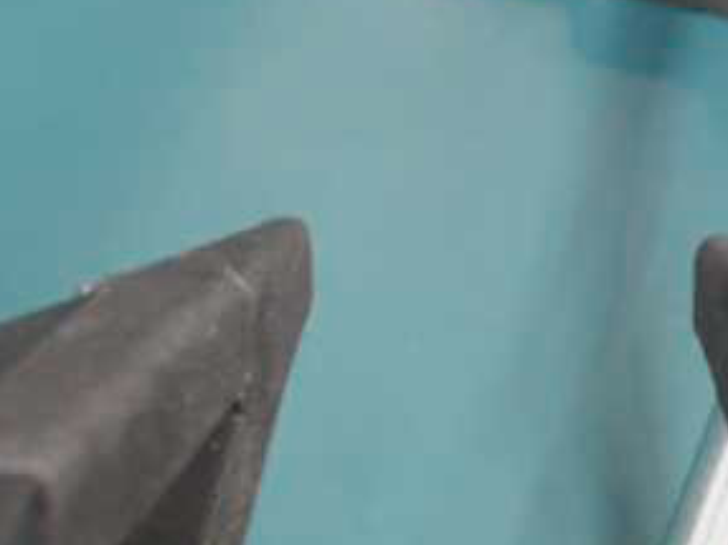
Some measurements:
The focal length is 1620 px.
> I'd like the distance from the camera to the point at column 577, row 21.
I'd estimate 352 mm.
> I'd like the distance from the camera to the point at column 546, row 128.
I'd estimate 335 mm.
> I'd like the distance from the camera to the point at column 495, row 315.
I'd estimate 309 mm.
